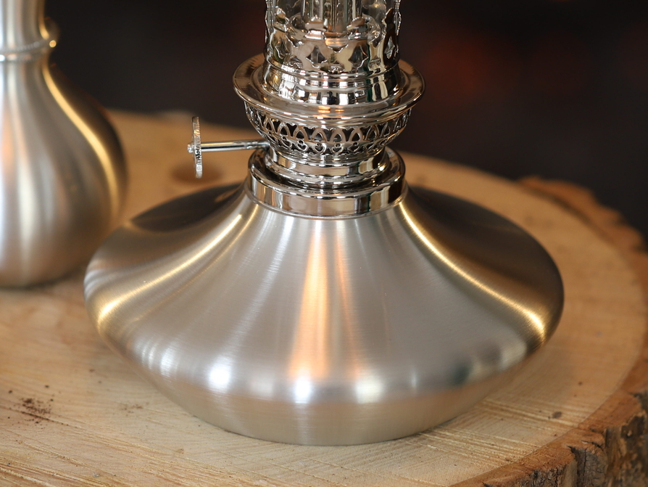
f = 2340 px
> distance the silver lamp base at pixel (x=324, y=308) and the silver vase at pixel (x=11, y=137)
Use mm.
about 164 mm
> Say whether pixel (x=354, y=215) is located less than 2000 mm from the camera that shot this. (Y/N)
Y
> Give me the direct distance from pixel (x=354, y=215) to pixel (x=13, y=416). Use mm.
about 147 mm
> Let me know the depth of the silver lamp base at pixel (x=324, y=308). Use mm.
about 837 mm
